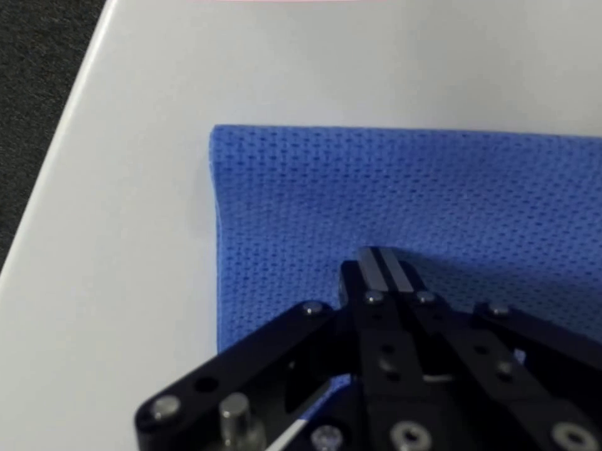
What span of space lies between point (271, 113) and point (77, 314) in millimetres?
118

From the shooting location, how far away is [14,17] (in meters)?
1.050

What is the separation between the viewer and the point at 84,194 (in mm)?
168

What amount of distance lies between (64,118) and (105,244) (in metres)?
0.049

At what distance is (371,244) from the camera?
17.1cm

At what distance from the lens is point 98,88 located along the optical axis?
0.497 feet

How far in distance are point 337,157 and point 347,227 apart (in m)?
0.027

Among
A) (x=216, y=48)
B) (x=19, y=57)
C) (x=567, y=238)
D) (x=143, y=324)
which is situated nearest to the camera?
(x=216, y=48)

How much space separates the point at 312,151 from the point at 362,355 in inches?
3.09

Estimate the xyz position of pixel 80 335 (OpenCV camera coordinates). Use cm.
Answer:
(-9.4, 4.7, 19.6)

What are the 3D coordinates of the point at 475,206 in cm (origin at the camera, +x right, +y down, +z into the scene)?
(6.2, -0.7, 16.4)

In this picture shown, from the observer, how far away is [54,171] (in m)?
0.163

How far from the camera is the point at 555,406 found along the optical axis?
8.3 centimetres

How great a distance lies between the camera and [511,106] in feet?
0.518

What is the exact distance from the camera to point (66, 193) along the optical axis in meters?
0.167

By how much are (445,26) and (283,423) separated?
12.7 cm

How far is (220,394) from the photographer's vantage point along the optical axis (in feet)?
0.286

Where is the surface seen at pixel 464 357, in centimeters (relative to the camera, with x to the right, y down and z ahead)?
(3.6, 2.9, 10.0)

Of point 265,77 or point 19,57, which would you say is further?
point 19,57

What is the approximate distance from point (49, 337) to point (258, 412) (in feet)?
0.468

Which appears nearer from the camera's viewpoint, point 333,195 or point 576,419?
point 576,419

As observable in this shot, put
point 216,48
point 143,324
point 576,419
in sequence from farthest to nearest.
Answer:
point 143,324, point 216,48, point 576,419

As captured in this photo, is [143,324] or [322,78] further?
[143,324]
